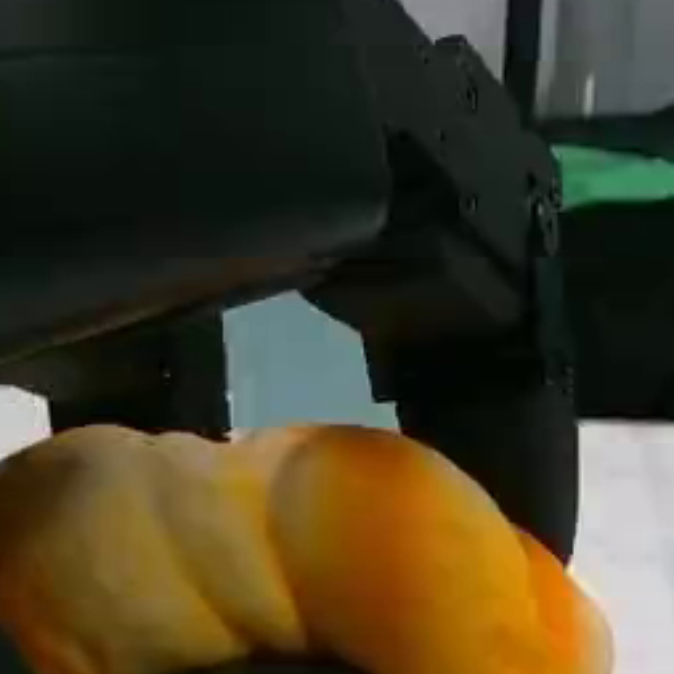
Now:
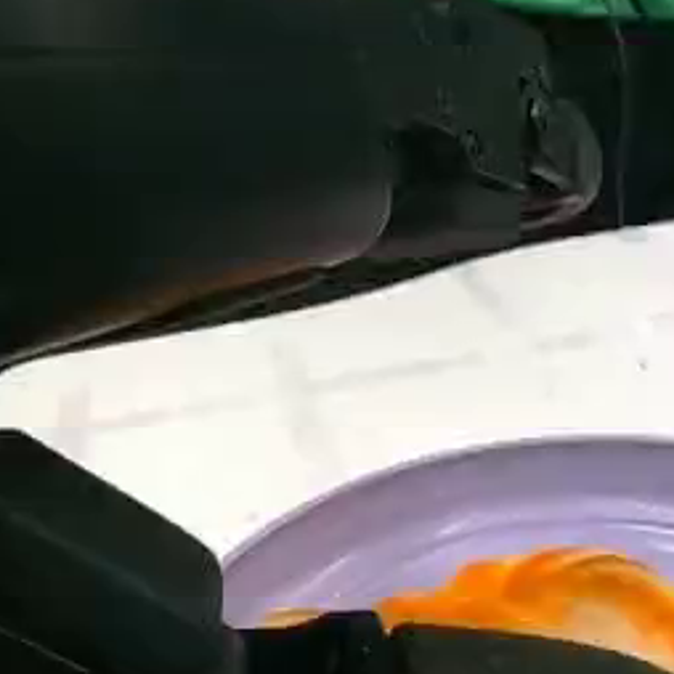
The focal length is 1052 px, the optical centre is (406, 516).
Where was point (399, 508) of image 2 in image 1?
out of view
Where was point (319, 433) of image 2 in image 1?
out of view
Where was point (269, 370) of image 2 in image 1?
out of view
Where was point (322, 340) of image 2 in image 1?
out of view
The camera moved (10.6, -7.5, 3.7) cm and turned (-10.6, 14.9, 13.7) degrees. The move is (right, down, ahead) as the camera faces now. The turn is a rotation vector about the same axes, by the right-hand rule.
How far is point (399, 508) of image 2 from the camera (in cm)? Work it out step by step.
Same point in image 1: out of view, so can't triangulate
Depth ≈ 29.5 cm
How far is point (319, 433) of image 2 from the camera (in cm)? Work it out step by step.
Same point in image 1: out of view, so can't triangulate
Depth ≈ 38.6 cm
